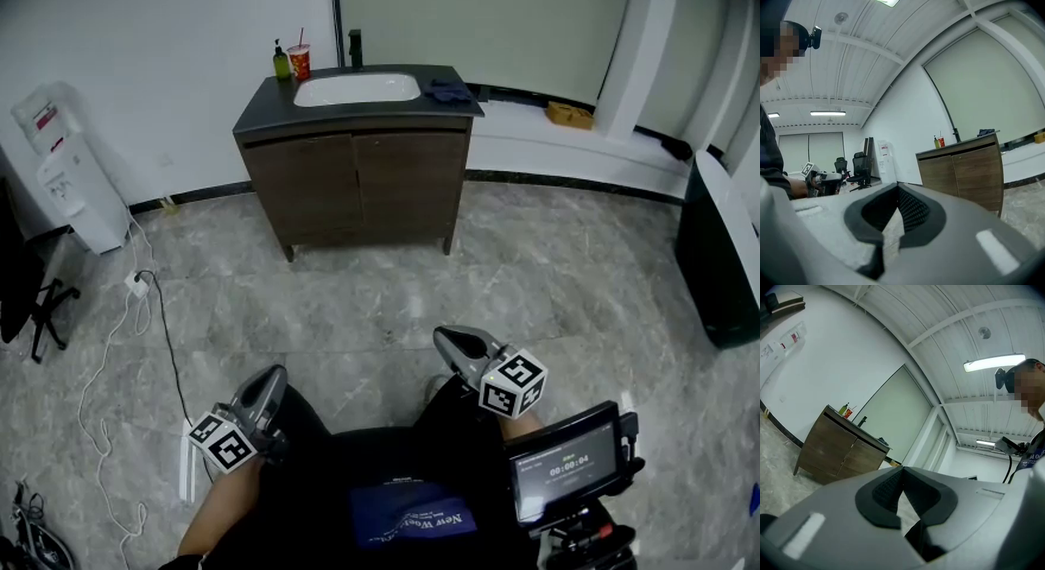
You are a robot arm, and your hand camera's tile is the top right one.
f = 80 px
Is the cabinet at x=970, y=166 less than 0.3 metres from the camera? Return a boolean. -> False
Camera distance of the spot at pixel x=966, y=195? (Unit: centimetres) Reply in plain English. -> Seen from the camera, the spot at pixel x=966, y=195 lies at a depth of 60.2 centimetres.
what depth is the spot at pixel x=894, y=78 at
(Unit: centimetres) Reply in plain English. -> Along the camera's viewing axis, the spot at pixel x=894, y=78 is 210.2 centimetres out.
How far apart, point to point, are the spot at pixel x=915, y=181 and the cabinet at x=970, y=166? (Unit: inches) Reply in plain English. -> The segment joining the spot at pixel x=915, y=181 and the cabinet at x=970, y=166 has a length of 57.3 inches.
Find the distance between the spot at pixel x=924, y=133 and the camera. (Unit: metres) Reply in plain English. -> From the lens, the spot at pixel x=924, y=133 is about 1.674 metres away.
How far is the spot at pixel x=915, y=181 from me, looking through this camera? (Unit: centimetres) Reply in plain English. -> The spot at pixel x=915, y=181 appears at a camera distance of 184.2 centimetres.
